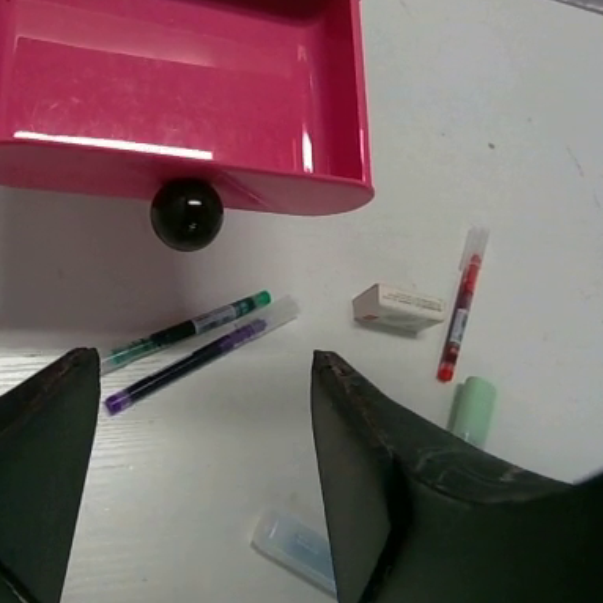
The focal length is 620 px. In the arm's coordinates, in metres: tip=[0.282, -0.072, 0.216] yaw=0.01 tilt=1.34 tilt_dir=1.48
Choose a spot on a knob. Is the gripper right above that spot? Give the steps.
Knob: pixel (184, 211)
Where the gripper would land: (60, 477)
Error right in the image ≈ 0.017 m
Error up in the image ≈ 0.086 m
Image right, in the arm's axes = (cos(yaw), sin(yaw)) = (cos(0.01), sin(0.01)) = (1.000, 0.010)
Image up, in the arm's axes = (-sin(yaw), cos(yaw)) = (-0.010, 1.000)
Move = error right * image right + error up * image up = 0.017 * (1.000, 0.010) + 0.086 * (-0.010, 1.000) = (0.016, 0.086) m
Goal = tip + move = (0.282, -0.072) + (0.016, 0.086) = (0.298, 0.014) m
Distance to move = sqrt(0.016^2 + 0.086^2) = 0.087 m
Lined up (within 0.02 m)? 0.087 >= 0.02, so no
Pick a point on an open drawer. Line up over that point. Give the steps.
Open drawer: pixel (173, 84)
Where the gripper would land: (60, 477)
Error right in the image ≈ 0.013 m
Error up in the image ≈ 0.161 m
Image right, in the arm's axes = (cos(yaw), sin(yaw)) = (cos(0.01), sin(0.01)) = (1.000, 0.010)
Image up, in the arm's axes = (-sin(yaw), cos(yaw)) = (-0.010, 1.000)
Move = error right * image right + error up * image up = 0.013 * (1.000, 0.010) + 0.161 * (-0.010, 1.000) = (0.011, 0.161) m
Goal = tip + move = (0.282, -0.072) + (0.011, 0.161) = (0.293, 0.089) m
Distance to move = sqrt(0.011^2 + 0.161^2) = 0.161 m
Lined up already (within 0.02 m)? 0.161 >= 0.02, so no
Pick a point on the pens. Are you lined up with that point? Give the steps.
Pens: pixel (188, 331)
Where the gripper would land: (60, 477)
Error right in the image ≈ 0.064 m
Error up in the image ≈ 0.088 m
Image right, in the arm's axes = (cos(yaw), sin(yaw)) = (cos(0.01), sin(0.01)) = (1.000, 0.010)
Image up, in the arm's axes = (-sin(yaw), cos(yaw)) = (-0.010, 1.000)
Move = error right * image right + error up * image up = 0.064 * (1.000, 0.010) + 0.088 * (-0.010, 1.000) = (0.063, 0.089) m
Goal = tip + move = (0.282, -0.072) + (0.063, 0.089) = (0.345, 0.017) m
Distance to move = sqrt(0.063^2 + 0.089^2) = 0.109 m
Lined up (within 0.02 m)? 0.109 >= 0.02, so no
